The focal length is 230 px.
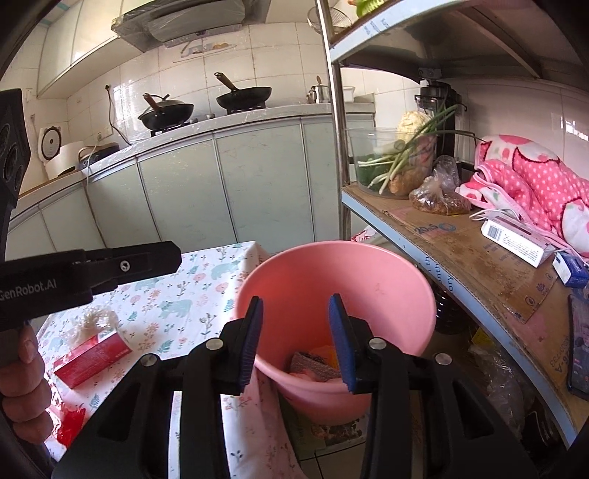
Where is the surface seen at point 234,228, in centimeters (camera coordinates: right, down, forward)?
(-30.4, -7.5, 110.2)

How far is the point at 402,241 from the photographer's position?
372mm

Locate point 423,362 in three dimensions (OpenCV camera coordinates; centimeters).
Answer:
(4.8, 4.4, 6.6)

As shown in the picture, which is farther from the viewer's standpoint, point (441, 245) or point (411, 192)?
point (411, 192)

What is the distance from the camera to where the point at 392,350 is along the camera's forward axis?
7.2 centimetres

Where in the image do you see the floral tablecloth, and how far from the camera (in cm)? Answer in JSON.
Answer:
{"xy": [184, 290], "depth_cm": 33.8}

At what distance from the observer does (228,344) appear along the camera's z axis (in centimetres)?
8.1

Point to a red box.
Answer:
(91,354)

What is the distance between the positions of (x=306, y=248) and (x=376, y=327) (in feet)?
0.579

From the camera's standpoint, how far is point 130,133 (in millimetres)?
1181

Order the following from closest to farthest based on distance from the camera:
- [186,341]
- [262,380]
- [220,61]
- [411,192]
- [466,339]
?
[262,380]
[186,341]
[411,192]
[466,339]
[220,61]

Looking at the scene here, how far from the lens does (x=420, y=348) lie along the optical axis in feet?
0.531

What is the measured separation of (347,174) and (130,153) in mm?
971

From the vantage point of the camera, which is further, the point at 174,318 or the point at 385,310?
the point at 385,310

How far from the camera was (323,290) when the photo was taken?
0.352m

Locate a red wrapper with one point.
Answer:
(70, 423)

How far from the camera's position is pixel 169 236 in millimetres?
1039

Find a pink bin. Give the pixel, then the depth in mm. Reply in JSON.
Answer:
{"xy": [331, 280], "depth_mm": 349}

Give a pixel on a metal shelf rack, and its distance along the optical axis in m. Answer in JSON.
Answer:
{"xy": [423, 254], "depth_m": 0.319}

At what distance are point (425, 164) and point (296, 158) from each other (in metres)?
0.684

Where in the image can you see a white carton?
[516, 244]

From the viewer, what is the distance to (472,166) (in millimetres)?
490

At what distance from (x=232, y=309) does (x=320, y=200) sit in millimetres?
926
